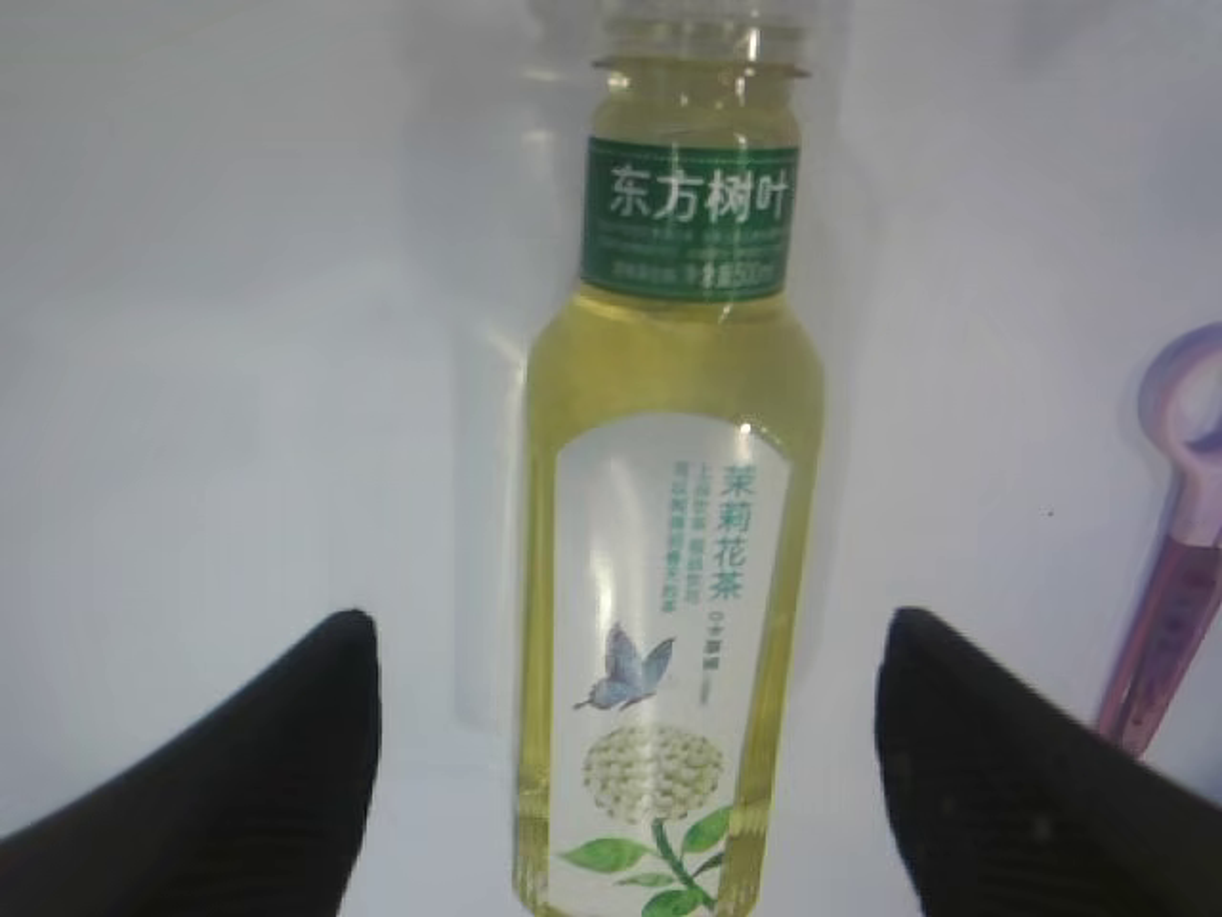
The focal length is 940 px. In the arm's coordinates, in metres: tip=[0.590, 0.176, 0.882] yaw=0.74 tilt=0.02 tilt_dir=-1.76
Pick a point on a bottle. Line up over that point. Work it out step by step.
Bottle: pixel (676, 377)
Going straight down, the gripper lands at: (631, 488)
Error right in the image: about 0.008 m
Error up in the image: about 0.021 m
Image right, in the arm's axes = (cos(yaw), sin(yaw)) = (cos(0.74), sin(0.74)) = (0.738, 0.674)
Image up, in the arm's axes = (-sin(yaw), cos(yaw)) = (-0.674, 0.738)
Move = error right * image right + error up * image up = 0.008 * (0.738, 0.674) + 0.021 * (-0.674, 0.738) = (-0.008, 0.021) m
New position = tip + move = (0.590, 0.176) + (-0.008, 0.021) = (0.582, 0.197) m
Length of the move = sqrt((-0.008)^2 + 0.021^2) = 0.022 m
Lined up before moving (within 0.02 m)? 0.022 >= 0.02, so no
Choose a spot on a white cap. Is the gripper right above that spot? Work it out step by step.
White cap: pixel (770, 37)
Going straight down, the gripper lands at: (631, 488)
Error right in the image: about 0.028 m
Error up in the image: about 0.077 m
Image right, in the arm's axes = (cos(yaw), sin(yaw)) = (cos(0.74), sin(0.74)) = (0.738, 0.674)
Image up, in the arm's axes = (-sin(yaw), cos(yaw)) = (-0.674, 0.738)
Move = error right * image right + error up * image up = 0.028 * (0.738, 0.674) + 0.077 * (-0.674, 0.738) = (-0.031, 0.076) m
New position = tip + move = (0.590, 0.176) + (-0.031, 0.076) = (0.559, 0.252) m
Length of the move = sqrt((-0.031)^2 + 0.076^2) = 0.082 m
Lined up (within 0.02 m)? 0.082 >= 0.02, so no
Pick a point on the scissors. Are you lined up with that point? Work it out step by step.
Scissors: pixel (1177, 610)
Going straight down, the gripper lands at: (631, 488)
Error right in the image: about 0.144 m
Error up in the image: about -0.061 m
Image right, in the arm's axes = (cos(yaw), sin(yaw)) = (cos(0.74), sin(0.74)) = (0.738, 0.674)
Image up, in the arm's axes = (-sin(yaw), cos(yaw)) = (-0.674, 0.738)
Move = error right * image right + error up * image up = 0.144 * (0.738, 0.674) + (-0.061) * (-0.674, 0.738) = (0.147, 0.052) m
New position = tip + move = (0.590, 0.176) + (0.147, 0.052) = (0.737, 0.228) m
Length of the move = sqrt(0.147^2 + 0.052^2) = 0.156 m
Lined up (within 0.02 m)? 0.156 >= 0.02, so no
